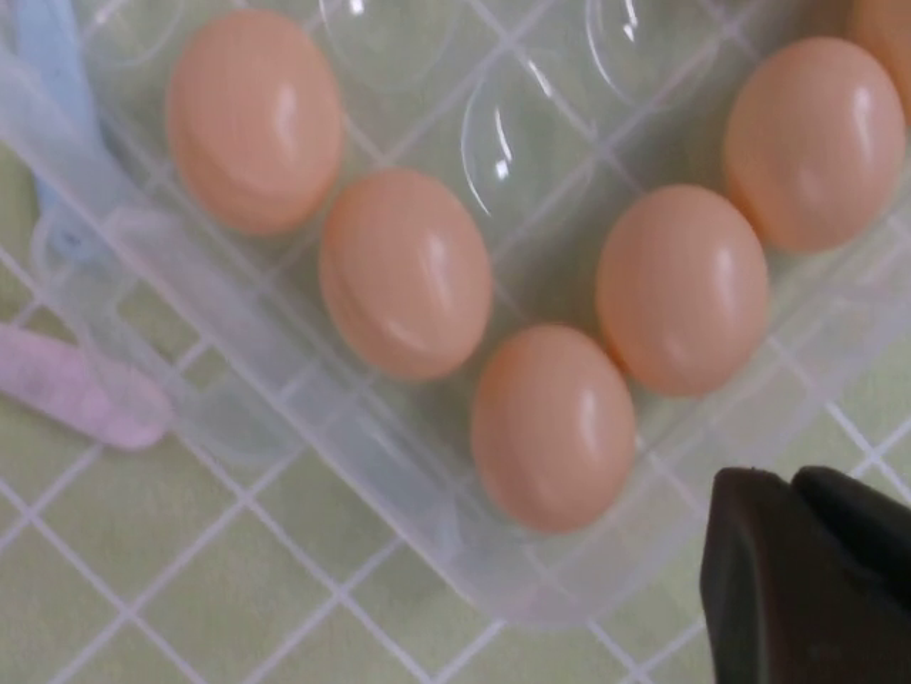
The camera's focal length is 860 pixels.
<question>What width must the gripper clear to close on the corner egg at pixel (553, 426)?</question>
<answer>4.4 centimetres</answer>
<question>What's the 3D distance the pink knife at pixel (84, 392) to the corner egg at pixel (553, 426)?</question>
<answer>14.9 centimetres</answer>
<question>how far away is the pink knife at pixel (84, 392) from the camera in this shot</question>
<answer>27.1 centimetres</answer>
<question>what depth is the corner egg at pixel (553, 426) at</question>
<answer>22.2 centimetres</answer>
